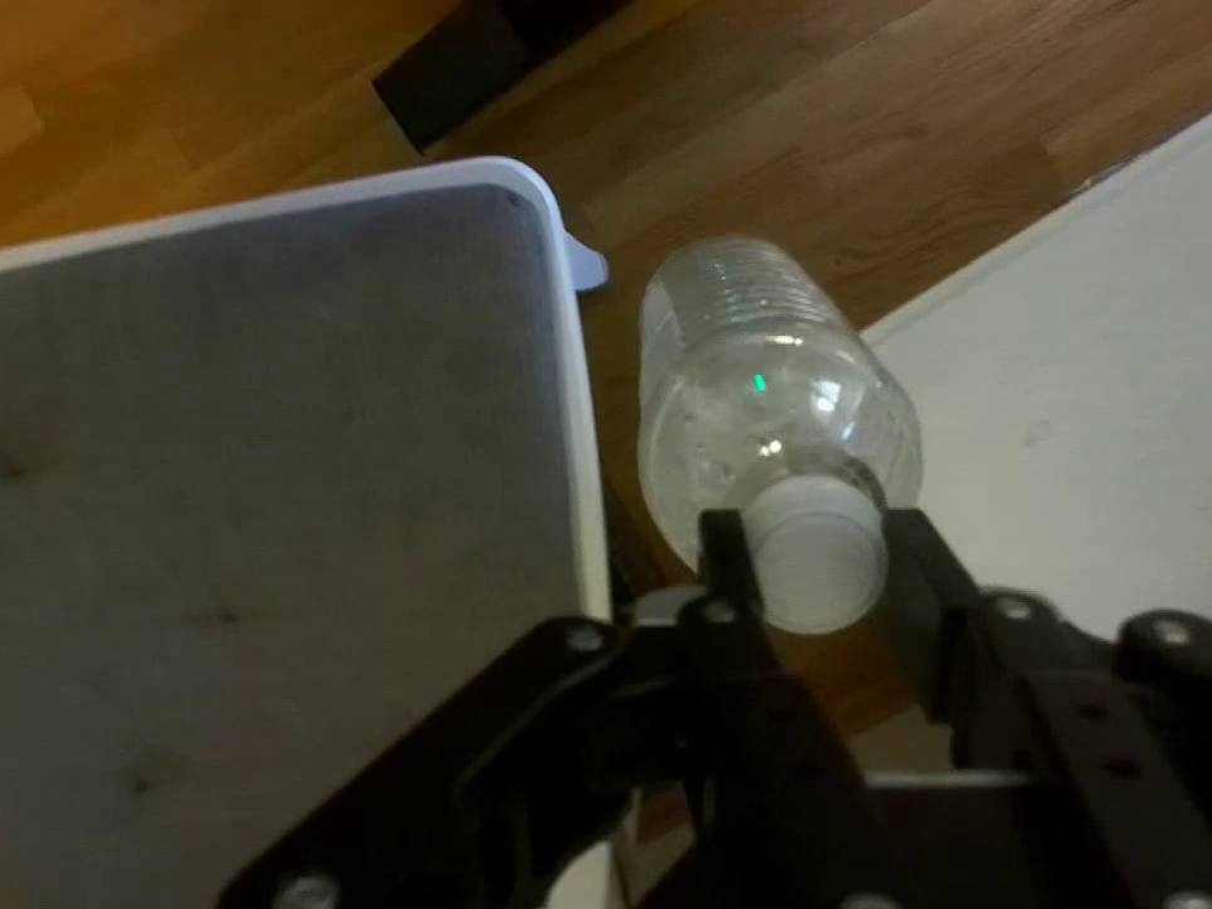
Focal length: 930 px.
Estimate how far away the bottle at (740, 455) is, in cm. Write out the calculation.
True span ≈ 6.1 cm
Edges: (656, 523), (871, 352)
Span in the image = sqrt((871 - 656)^2 + (523 - 352)^2) = 275 px
Distance = focal length * true span / span in the image = 930 * 6.1 / 275 = 20.6 cm
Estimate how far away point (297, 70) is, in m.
0.973
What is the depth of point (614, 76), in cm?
96.7
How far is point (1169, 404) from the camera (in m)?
0.351
